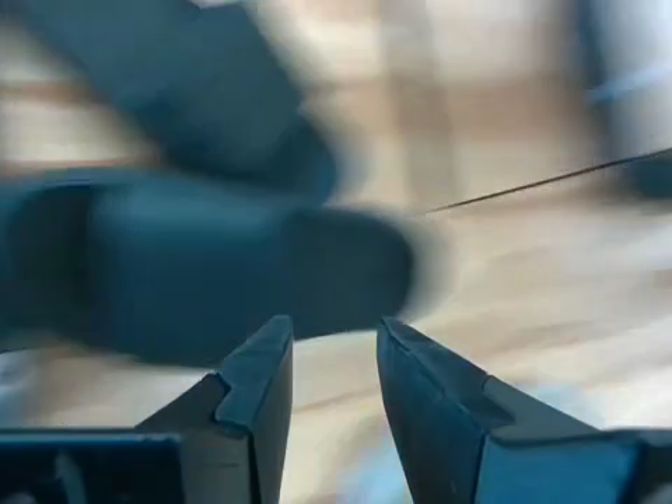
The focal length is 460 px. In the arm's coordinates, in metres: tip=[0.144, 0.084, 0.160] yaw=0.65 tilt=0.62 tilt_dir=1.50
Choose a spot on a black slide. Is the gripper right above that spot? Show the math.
Black slide: at (193, 266)
Spot straight below the gripper: (201, 318)
Offset right in the picture ≈ -0.006 m
Offset up in the picture ≈ 0.026 m
Picture right, in the arm's axes = (cos(yaw), sin(yaw)) = (cos(0.65), sin(0.65)) = (0.796, 0.605)
Picture up, in the arm's axes = (-sin(yaw), cos(yaw)) = (-0.605, 0.796)
Move = offset right × picture right + offset up × picture up = -0.006 × (0.796, 0.605) + 0.026 × (-0.605, 0.796) = (-0.021, 0.017) m
Target = tip + move = (0.144, 0.084) + (-0.021, 0.017) = (0.123, 0.101) m
Distance to move = √((-0.021)² + 0.017²) = 0.027 m
Lined up (within 0.02 m)? 0.027 ≥ 0.02, so no
